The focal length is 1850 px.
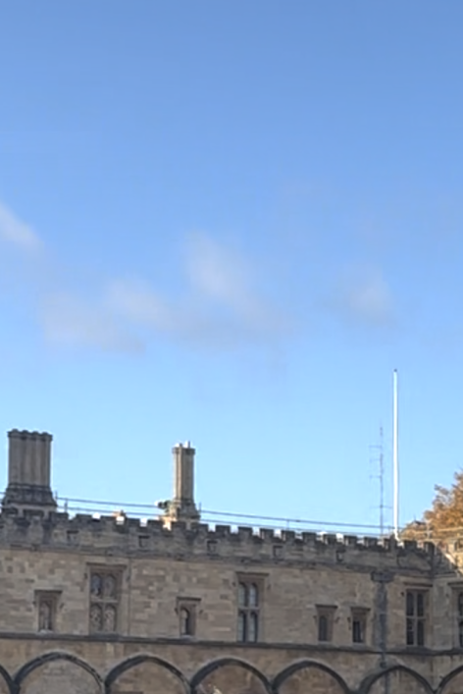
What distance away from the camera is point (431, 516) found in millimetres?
68346

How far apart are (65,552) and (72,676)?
355 cm

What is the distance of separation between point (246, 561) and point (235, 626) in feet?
6.62

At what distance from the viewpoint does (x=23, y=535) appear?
52.3 meters

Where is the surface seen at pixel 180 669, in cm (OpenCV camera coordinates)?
(-151, 948, 5396)

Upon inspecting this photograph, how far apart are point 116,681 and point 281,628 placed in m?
6.00

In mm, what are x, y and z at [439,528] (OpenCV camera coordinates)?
(7515, 6553, 66648)

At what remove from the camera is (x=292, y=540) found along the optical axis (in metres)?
57.1

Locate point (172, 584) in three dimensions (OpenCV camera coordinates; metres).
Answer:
(-1.76, 7.05, 54.59)

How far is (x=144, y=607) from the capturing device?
5392cm

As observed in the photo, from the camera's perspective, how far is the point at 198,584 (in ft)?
181

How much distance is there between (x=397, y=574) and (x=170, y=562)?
8.32 meters

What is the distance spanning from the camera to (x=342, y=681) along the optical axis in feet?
187

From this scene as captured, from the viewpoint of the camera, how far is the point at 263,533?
56.7 meters

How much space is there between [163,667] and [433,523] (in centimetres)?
1716

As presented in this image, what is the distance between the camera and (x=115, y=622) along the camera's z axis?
53636 millimetres

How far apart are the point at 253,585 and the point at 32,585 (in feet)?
24.8

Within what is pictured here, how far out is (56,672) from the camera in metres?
52.0
